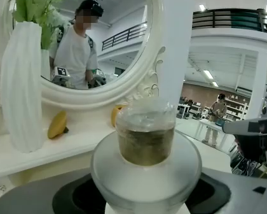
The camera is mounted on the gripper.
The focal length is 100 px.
Roughly how much farther back than pixel column 101, row 91 is pixel column 141, row 72?
=> Approx. 6.7 centimetres.
Distance of pixel column 144, row 41 from the lens?
=> Approx. 36.6 centimetres.
From where the camera stands, is pixel column 75, row 167 or pixel column 138, row 89 closer?
=> Pixel column 75, row 167.
Work out how far pixel column 171, row 58 is from the camera's viewpoint.
=> Approx. 51.2 centimetres.
